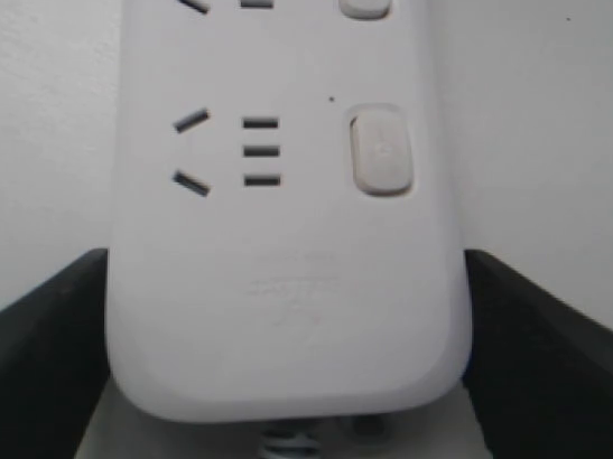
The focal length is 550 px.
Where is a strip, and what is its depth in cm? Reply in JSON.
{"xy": [287, 258], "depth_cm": 10.3}
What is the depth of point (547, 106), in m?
0.157
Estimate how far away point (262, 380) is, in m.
0.096
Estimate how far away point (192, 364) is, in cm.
9.5
